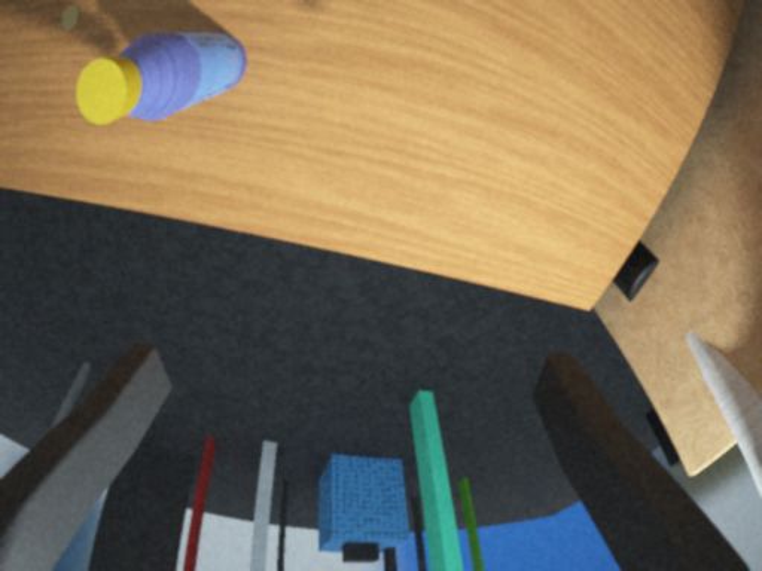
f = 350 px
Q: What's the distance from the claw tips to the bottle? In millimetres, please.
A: 159 mm
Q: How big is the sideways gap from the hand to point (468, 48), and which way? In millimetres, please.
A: right by 77 mm
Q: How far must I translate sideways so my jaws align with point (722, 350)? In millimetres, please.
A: right by 361 mm
